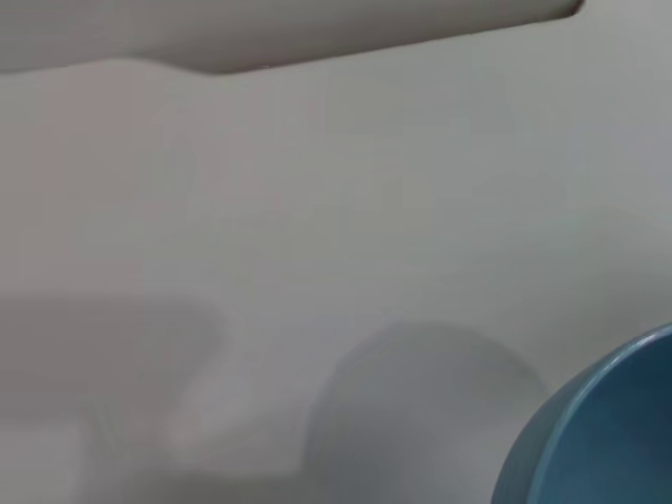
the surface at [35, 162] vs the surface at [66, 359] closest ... surface at [66, 359]
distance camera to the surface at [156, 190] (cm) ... 32.7
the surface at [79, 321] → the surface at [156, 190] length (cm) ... 7.7
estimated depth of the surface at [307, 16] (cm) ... 41.7
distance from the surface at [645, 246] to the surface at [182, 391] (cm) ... 28.0
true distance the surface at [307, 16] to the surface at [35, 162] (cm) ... 19.3
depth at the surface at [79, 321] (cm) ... 28.9
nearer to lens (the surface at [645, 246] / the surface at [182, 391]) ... surface at [182, 391]
